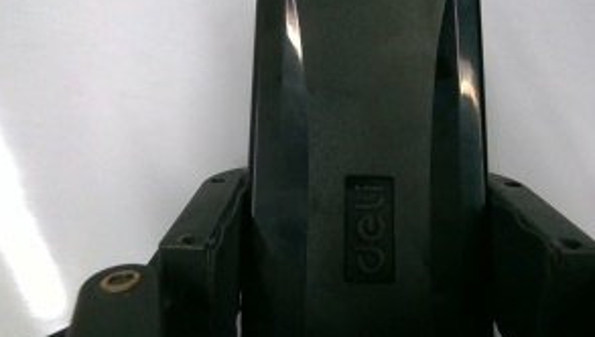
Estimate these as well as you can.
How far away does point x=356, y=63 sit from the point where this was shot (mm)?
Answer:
around 80 mm
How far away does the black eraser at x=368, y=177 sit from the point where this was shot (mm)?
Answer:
around 76 mm
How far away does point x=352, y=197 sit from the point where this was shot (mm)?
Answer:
around 76 mm
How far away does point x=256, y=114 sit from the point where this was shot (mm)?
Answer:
around 79 mm
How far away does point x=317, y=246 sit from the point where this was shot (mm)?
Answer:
around 75 mm
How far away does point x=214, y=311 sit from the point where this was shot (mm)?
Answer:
around 65 mm
